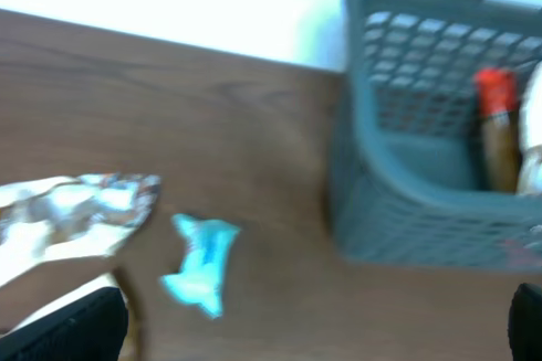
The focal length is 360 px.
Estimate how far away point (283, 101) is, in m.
0.656
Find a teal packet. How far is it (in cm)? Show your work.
Pixel: (194, 286)
Opposite edges: (188, 305), (206, 220)
Size in the image = √((206 - 188)² + (305 - 220)²) = 87 px
Physical size ≈ 10.9 cm
Distance = focal length × physical size / size in the image = 360 × 10.9 / 87 = 45.1 cm
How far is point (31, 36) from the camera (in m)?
0.627
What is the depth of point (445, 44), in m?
0.476
